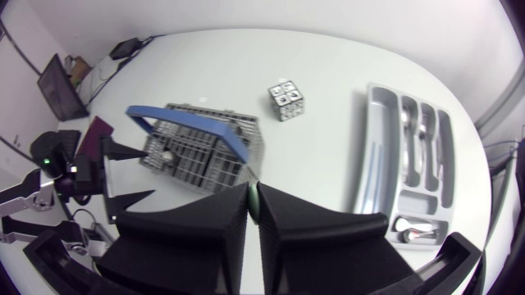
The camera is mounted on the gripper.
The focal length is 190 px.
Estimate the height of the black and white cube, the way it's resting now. 60mm
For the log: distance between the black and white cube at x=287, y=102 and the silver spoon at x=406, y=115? 316mm
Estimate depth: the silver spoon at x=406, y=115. 355mm
